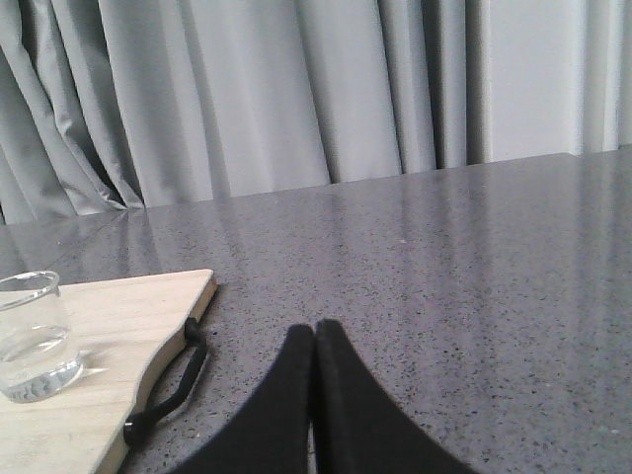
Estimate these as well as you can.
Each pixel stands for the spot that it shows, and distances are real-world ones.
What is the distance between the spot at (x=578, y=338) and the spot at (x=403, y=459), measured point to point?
272 millimeters

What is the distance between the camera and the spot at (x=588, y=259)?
388 millimeters

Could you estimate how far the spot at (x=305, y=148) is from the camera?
732 millimeters

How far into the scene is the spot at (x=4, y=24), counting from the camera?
658 millimeters

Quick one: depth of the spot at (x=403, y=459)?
64 millimeters

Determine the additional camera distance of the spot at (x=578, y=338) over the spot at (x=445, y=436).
60 millimeters

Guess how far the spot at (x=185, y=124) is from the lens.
744 millimeters

